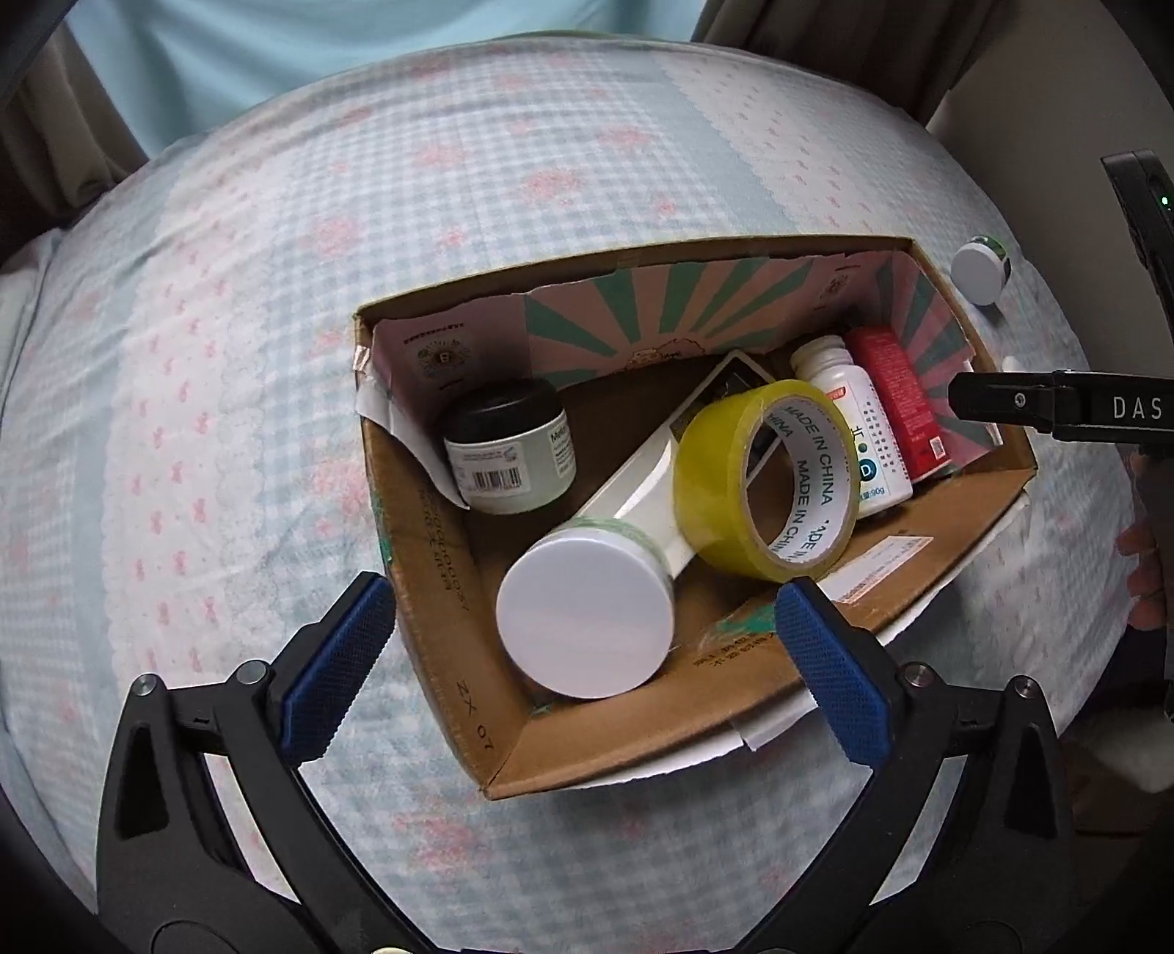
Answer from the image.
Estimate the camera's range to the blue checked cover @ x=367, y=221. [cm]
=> About 27.7 centimetres.
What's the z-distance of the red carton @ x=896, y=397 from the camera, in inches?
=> About 8.8 inches.
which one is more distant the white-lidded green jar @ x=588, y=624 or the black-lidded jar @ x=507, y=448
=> The black-lidded jar.
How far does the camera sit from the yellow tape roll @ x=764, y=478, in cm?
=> About 23.7 centimetres.
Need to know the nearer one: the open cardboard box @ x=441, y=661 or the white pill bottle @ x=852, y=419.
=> The open cardboard box.
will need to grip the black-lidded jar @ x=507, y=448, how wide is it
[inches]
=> About 2.2 inches.
